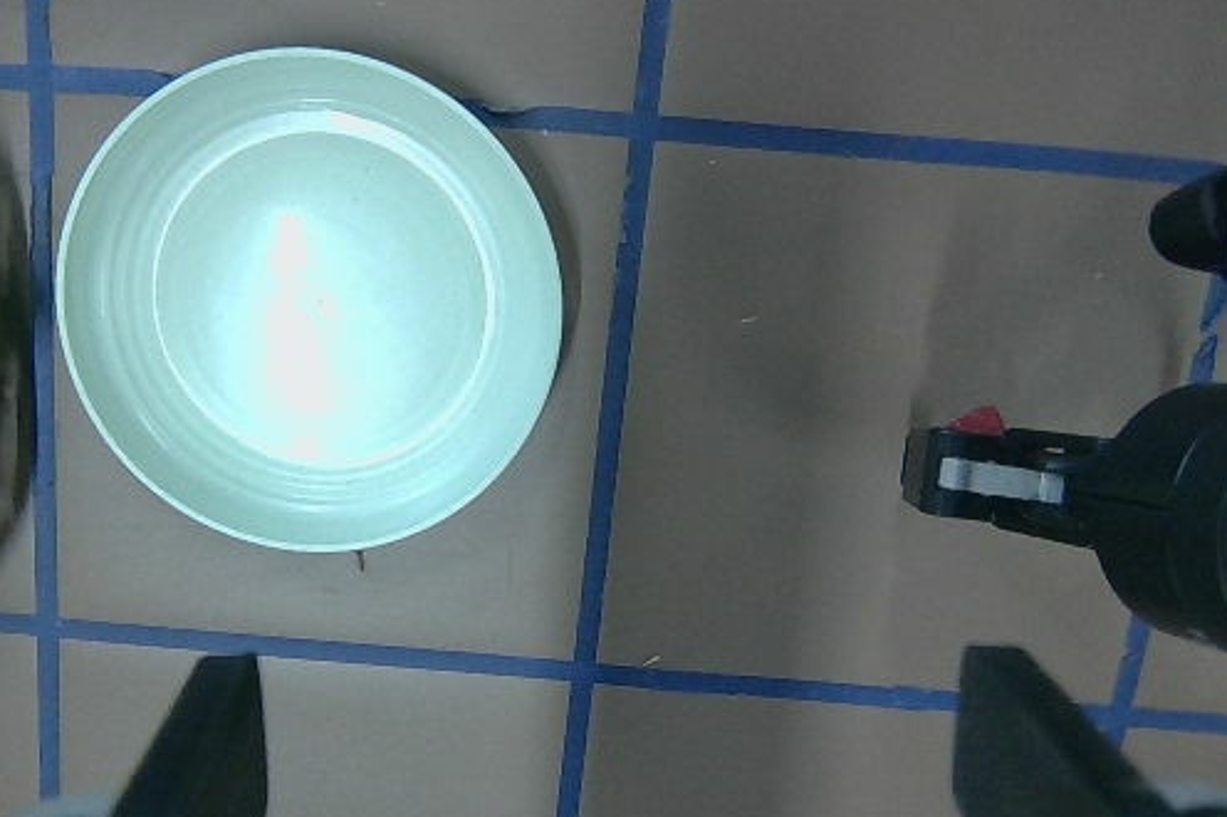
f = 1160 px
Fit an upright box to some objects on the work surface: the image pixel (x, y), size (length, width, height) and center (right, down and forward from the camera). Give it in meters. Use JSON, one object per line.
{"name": "light green plate", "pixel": [307, 298], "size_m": [0.190, 0.189, 0.024], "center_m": [-0.119, -0.041, 0.453]}

